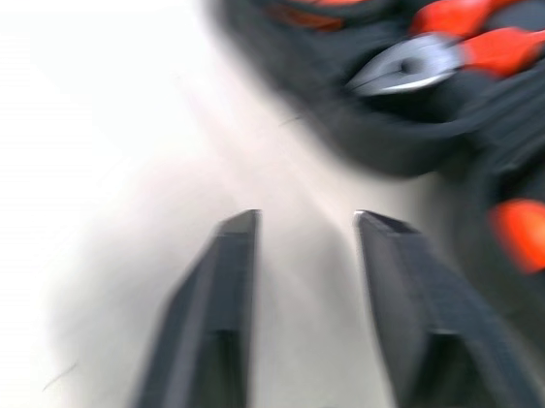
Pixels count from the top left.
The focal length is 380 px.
Question: Give me the depth of the spot at (x=539, y=67). Use cm.
Answer: about 11.4 centimetres

Question: What's the difference between how far the spot at (x=126, y=223) is and how far the spot at (x=379, y=322) is from the camera in cm?
Answer: about 4.3 centimetres

Question: At what distance from the camera does the spot at (x=344, y=124) appear in cm?
Answer: about 12.0 centimetres

Question: I want to know how far the spot at (x=286, y=23) is from the camera. Use cm.
Answer: about 12.9 centimetres

Question: Tell me the distance from the viewpoint to the spot at (x=192, y=91). Use cm.
Answer: about 15.1 centimetres

Question: How far is the spot at (x=219, y=22) from me, looking through this camera in cm?
Answer: about 16.6 centimetres

Question: Find the distance between the spot at (x=192, y=91) and the spot at (x=286, y=23). Use cm.
Answer: about 4.6 centimetres

